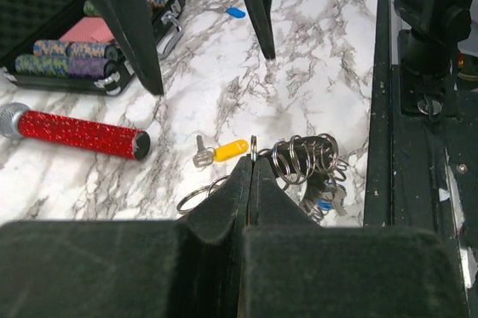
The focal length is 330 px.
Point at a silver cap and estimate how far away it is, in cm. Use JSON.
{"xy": [8, 114], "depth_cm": 45.1}
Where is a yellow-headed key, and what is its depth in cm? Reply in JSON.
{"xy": [235, 148], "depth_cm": 43.0}
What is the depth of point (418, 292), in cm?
3.0
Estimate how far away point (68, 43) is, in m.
0.564
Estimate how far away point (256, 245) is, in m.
0.033
